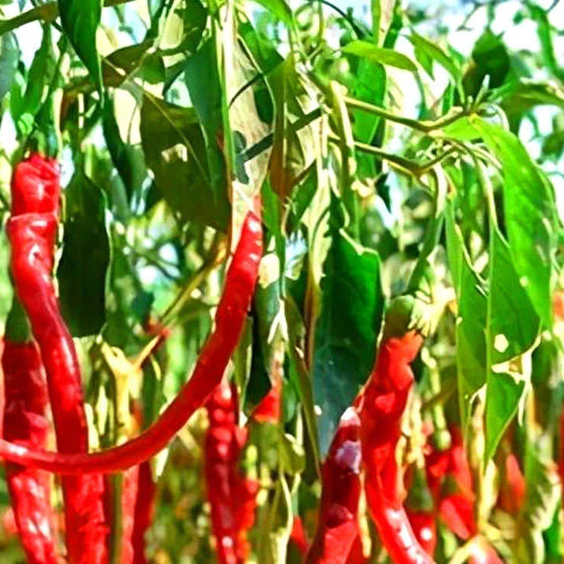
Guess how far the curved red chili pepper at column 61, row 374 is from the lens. about 33 inches
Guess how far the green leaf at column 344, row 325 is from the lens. about 29 inches
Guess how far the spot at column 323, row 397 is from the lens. about 29 inches
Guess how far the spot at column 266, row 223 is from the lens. about 29 inches
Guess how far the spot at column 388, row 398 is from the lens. about 31 inches
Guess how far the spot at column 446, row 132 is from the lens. about 30 inches
